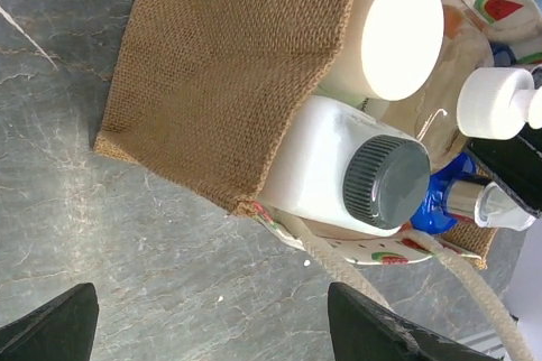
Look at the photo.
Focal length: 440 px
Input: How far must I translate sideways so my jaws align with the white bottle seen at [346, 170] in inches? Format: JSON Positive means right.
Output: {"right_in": 2}
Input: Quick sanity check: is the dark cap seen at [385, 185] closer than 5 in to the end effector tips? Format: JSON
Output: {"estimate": true}
